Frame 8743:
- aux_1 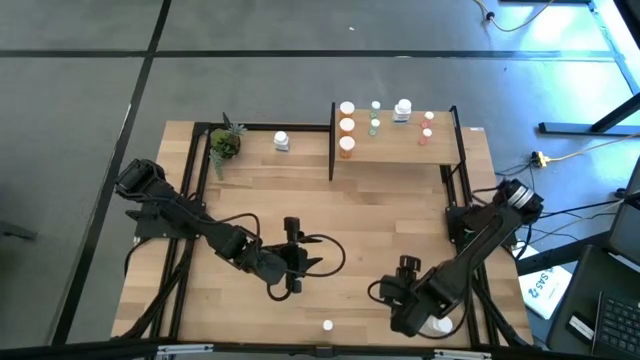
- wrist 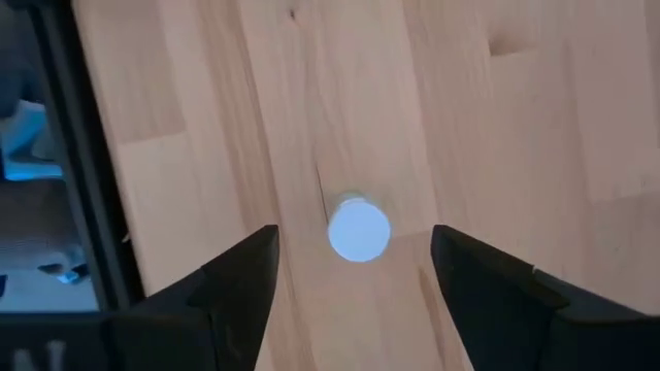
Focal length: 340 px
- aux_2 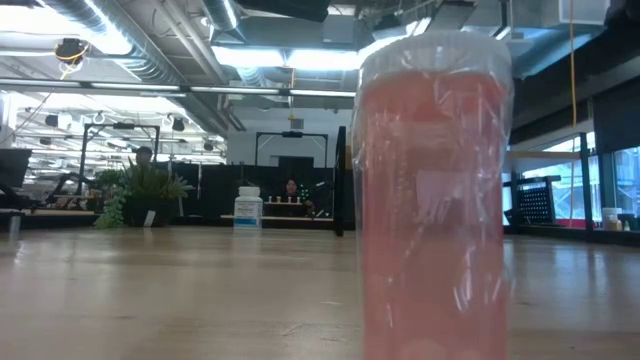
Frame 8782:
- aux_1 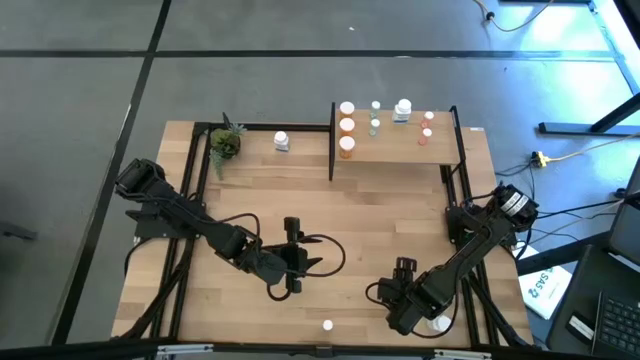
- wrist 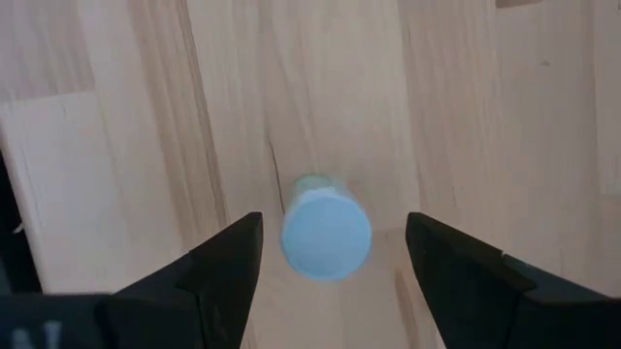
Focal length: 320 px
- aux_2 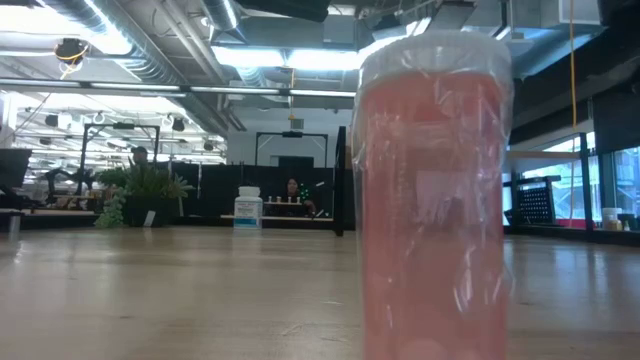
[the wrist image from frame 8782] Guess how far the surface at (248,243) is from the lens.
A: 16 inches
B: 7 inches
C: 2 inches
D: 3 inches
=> D
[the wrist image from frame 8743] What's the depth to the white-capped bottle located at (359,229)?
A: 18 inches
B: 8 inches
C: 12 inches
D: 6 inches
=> D
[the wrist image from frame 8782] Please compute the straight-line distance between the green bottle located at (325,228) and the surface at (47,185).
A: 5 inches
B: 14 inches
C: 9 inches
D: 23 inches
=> A
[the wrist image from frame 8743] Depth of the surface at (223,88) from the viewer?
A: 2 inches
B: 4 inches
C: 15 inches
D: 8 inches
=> D
